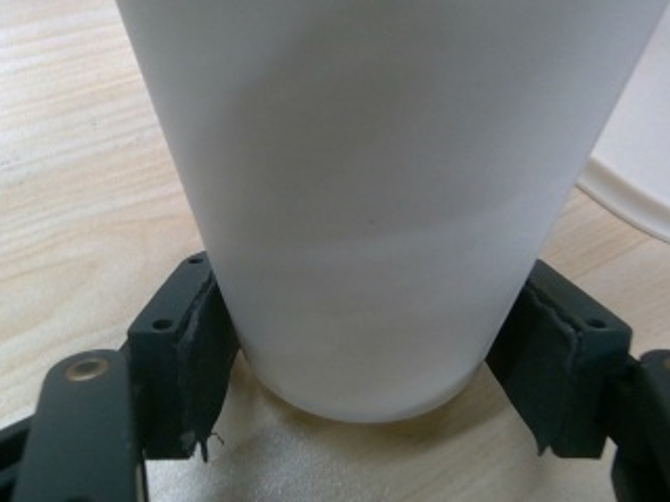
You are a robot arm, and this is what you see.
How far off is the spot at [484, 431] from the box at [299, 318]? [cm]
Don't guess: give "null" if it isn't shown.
null
Estimate depth: the spot at [562, 262]. [cm]
13.3 centimeters
Can the camera see the cup right now? Yes or no?
yes
